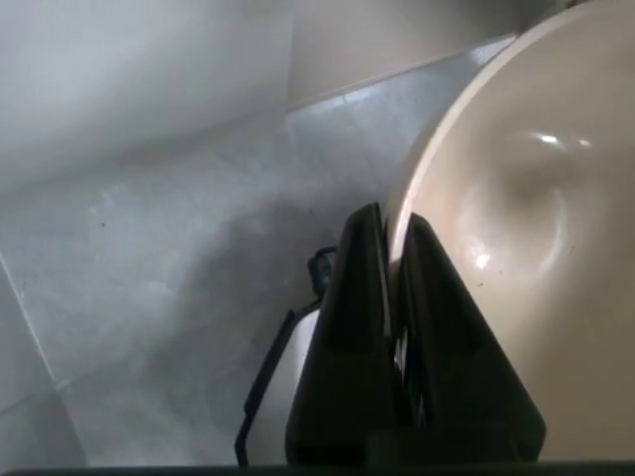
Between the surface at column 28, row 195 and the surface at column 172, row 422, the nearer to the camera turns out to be the surface at column 28, row 195.
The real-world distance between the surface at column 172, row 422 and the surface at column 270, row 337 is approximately 0.186 m.
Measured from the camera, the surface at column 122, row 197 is 0.648 m away.
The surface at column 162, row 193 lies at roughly 0.655 m from the camera.
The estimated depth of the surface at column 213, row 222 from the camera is 0.665 m.
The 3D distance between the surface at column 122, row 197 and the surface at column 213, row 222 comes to 0.132 m.
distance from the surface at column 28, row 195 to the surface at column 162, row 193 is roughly 0.205 m
